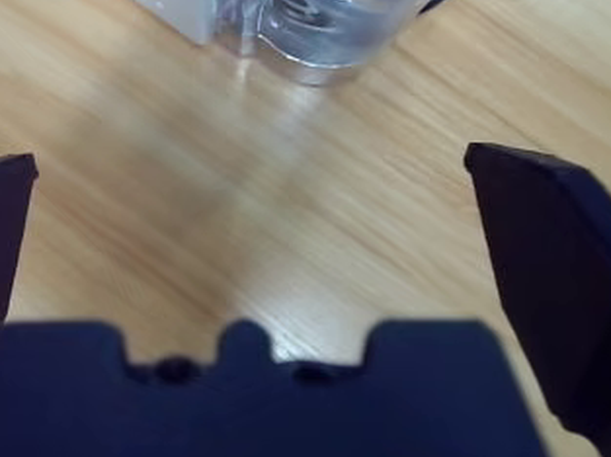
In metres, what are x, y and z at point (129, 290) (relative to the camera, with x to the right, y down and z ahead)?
(-0.076, 0.027, 0.246)

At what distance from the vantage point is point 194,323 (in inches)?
9.85

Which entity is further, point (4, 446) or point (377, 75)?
point (377, 75)

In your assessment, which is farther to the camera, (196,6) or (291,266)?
(291,266)

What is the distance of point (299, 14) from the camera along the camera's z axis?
191mm

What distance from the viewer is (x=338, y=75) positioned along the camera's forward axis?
24.8 cm

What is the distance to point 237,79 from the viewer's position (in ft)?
0.84

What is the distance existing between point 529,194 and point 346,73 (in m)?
0.16

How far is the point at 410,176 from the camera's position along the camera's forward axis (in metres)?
0.27

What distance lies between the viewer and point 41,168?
0.24 metres

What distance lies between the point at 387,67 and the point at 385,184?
5.4 centimetres

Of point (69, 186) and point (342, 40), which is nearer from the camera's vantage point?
point (342, 40)

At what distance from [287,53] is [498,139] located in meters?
0.11

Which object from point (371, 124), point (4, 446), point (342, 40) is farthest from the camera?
point (371, 124)

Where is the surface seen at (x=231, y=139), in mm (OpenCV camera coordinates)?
(-33, -40, 255)

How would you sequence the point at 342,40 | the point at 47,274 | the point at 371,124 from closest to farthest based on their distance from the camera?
the point at 342,40, the point at 47,274, the point at 371,124

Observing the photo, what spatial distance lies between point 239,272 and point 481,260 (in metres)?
0.11

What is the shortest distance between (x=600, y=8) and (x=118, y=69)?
227mm

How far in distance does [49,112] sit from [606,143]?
253 mm

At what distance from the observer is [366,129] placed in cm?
26.4

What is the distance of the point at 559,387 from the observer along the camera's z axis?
94 millimetres

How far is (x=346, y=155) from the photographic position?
26.2 centimetres

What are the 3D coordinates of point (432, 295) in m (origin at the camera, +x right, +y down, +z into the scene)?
(0.055, 0.029, 0.266)
